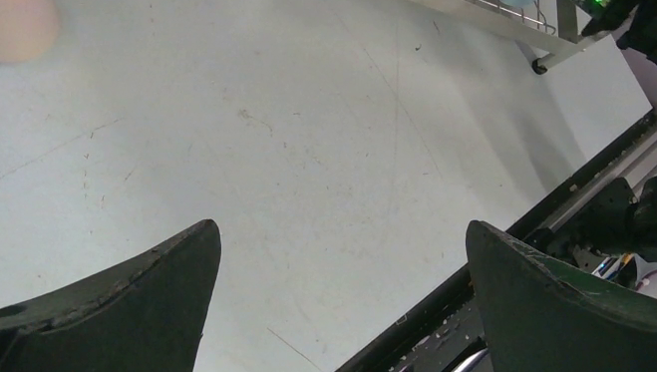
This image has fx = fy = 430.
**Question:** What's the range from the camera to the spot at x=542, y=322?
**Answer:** 9.0 centimeters

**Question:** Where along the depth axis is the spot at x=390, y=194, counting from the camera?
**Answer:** 47.9 centimeters

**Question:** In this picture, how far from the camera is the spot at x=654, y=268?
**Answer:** 59.6 centimeters

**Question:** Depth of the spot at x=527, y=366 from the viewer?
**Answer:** 9.8 centimeters

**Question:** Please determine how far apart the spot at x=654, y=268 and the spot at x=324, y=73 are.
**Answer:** 54.7 centimeters

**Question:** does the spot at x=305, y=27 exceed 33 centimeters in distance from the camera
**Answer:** yes

